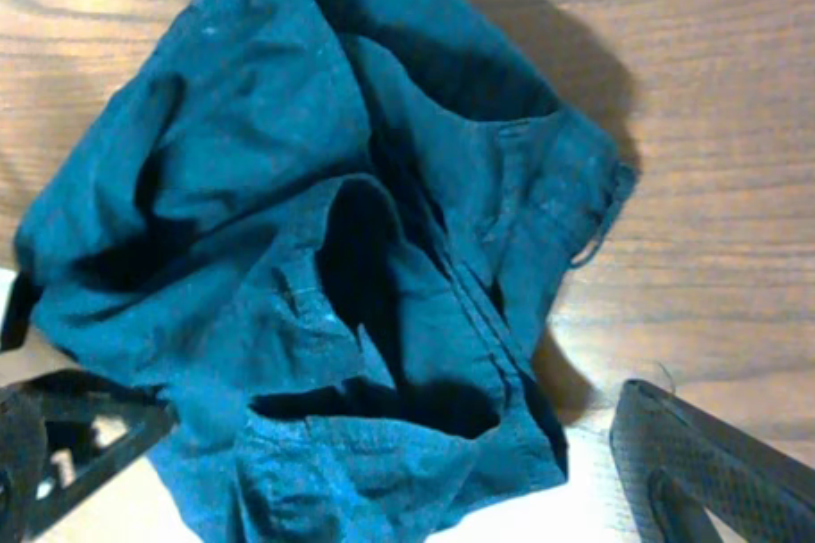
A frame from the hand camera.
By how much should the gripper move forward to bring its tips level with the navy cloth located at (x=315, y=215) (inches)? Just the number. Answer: 5.8
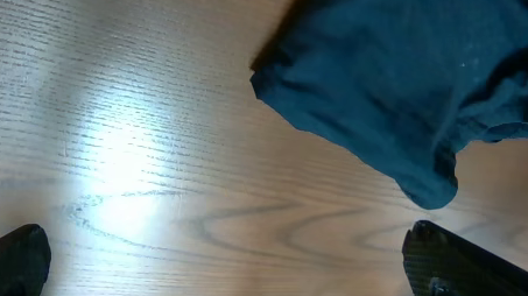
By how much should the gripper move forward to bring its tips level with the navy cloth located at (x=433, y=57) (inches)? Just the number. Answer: 8.8
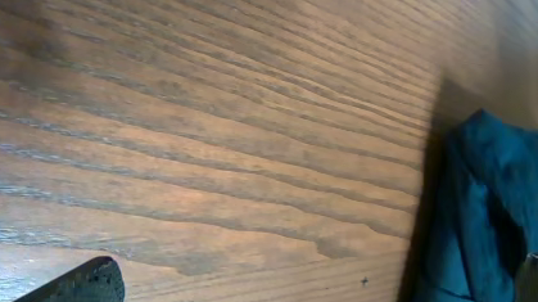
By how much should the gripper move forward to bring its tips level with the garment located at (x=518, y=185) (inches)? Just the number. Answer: 6.3
